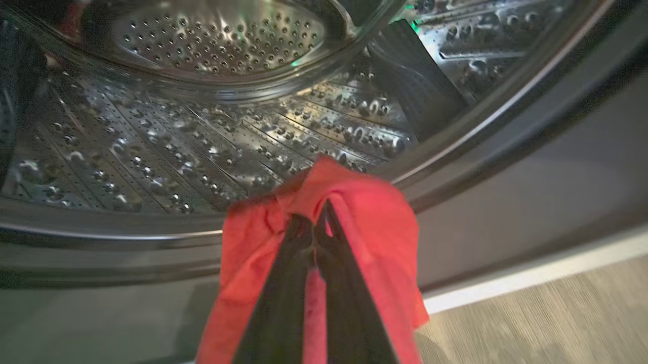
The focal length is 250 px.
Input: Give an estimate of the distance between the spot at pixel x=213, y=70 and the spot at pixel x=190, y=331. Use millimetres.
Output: About 351 millimetres.
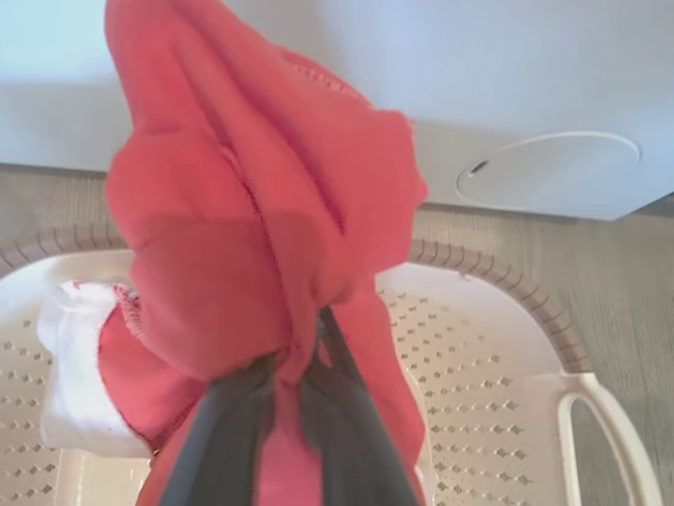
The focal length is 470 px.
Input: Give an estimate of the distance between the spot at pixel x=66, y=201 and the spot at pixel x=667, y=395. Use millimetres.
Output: About 537 millimetres.
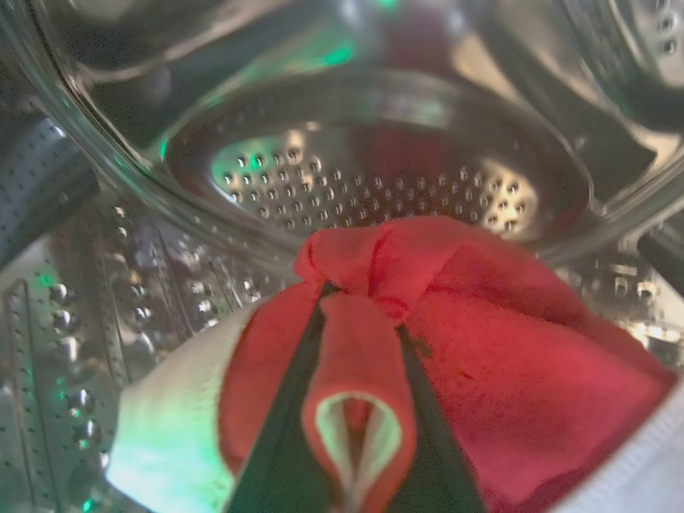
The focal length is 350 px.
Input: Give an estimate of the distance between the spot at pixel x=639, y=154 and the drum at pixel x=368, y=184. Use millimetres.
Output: About 203 millimetres.
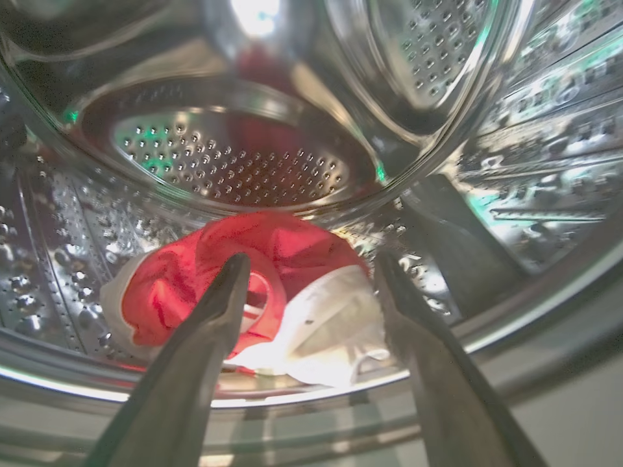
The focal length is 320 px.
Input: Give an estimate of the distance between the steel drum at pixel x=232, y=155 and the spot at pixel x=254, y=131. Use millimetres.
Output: About 41 millimetres.
